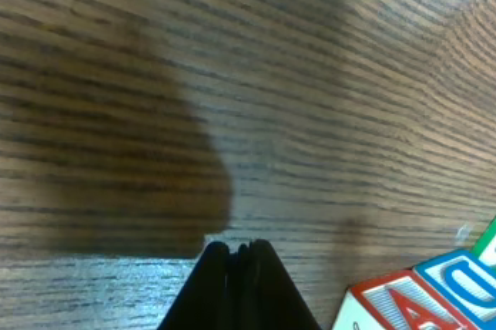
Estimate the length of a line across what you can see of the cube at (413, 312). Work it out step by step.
Real size ≈ 3.5 cm
Opposite edges: (339, 312), (461, 312)
Size in pixels = 461 − 339 = 122 px
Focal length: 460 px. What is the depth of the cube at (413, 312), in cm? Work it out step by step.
Distance from the camera = focal length × real size ÷ size in pixels = 460 × 3.5 ÷ 122 = 13.2 cm
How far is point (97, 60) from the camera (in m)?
0.07
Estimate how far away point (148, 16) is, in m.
0.07
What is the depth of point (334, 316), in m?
0.14
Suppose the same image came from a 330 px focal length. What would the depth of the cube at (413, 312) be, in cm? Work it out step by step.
Distance from the camera = focal length × real size ÷ size in pixels = 330 × 3.5 ÷ 122 = 9.5 cm
